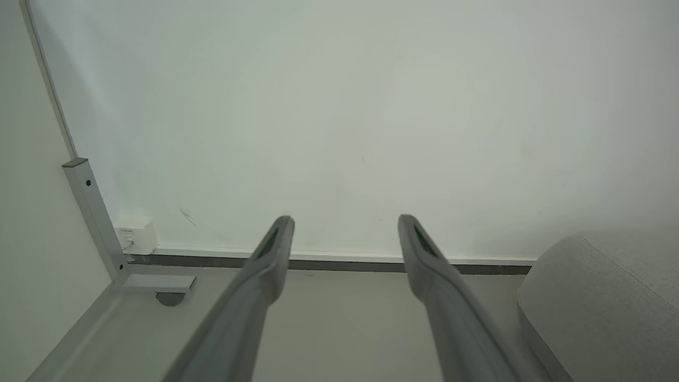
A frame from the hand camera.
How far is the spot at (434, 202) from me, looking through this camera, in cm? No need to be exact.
Close to 72 cm.
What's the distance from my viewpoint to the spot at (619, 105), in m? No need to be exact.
The depth is 0.61 m.
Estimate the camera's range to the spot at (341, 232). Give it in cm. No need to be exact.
About 75 cm.
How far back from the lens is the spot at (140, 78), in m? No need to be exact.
About 0.54 m.
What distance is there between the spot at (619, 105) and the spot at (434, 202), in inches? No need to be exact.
Estimated: 21 in.
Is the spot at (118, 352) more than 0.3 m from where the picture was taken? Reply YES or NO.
YES.
